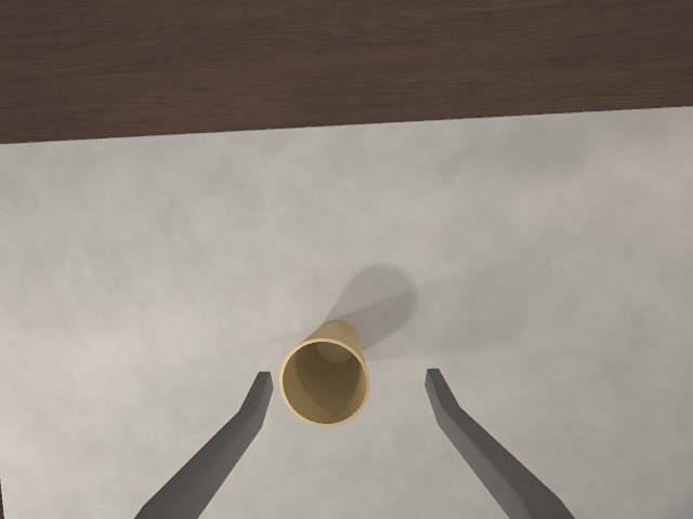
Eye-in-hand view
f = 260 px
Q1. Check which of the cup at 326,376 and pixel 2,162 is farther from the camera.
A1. pixel 2,162

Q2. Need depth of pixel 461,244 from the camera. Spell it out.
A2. thirty-two centimetres

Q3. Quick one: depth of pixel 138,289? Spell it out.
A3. thirty-six centimetres

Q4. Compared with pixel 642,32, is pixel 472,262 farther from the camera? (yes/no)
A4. no

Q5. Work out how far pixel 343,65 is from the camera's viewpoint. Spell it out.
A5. one hundred twenty-two centimetres

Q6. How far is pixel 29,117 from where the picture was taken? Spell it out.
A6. one hundred thirty-seven centimetres

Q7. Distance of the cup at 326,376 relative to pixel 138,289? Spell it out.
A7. twenty-nine centimetres

